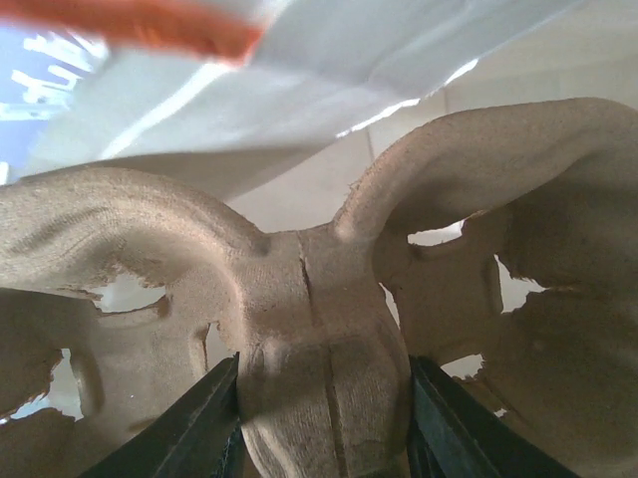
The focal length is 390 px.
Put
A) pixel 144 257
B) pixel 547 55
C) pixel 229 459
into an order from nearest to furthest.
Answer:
pixel 229 459, pixel 144 257, pixel 547 55

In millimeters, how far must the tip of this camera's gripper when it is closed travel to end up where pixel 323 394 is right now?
15

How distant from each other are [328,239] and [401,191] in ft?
0.065

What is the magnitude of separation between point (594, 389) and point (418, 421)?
77 mm

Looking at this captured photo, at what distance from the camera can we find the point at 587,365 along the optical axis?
0.124 m

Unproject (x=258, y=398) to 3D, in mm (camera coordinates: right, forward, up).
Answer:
(-12, 80, -33)

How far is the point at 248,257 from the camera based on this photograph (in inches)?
3.40

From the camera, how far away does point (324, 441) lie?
3.15 inches

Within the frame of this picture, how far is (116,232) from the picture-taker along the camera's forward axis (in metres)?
0.091

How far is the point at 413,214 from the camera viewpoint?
0.366ft

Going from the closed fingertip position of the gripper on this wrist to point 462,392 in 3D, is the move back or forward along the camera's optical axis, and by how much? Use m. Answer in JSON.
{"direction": "back", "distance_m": 0.025}

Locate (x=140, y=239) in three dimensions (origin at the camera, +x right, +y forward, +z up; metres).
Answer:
(-0.042, 0.094, 0.000)

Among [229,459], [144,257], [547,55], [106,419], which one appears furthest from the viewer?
[547,55]

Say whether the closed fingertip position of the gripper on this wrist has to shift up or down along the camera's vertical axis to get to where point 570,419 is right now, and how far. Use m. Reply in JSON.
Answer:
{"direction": "down", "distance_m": 0.022}

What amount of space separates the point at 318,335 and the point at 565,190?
92mm

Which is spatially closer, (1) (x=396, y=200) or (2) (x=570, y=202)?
(1) (x=396, y=200)

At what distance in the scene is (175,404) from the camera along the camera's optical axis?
67mm

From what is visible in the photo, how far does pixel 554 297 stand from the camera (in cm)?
13.5

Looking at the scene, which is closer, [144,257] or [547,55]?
[144,257]

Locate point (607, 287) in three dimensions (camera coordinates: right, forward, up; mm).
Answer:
(91, 120, -15)

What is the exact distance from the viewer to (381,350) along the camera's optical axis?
82 millimetres

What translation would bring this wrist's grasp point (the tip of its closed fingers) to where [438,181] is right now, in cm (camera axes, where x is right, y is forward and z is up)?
(2.8, 0.2, 4.8)

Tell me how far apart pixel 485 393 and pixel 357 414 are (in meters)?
0.074

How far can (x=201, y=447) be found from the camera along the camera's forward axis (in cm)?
6.3

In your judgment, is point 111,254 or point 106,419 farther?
point 106,419

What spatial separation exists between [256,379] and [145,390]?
0.227 ft

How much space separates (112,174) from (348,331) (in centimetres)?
6.0
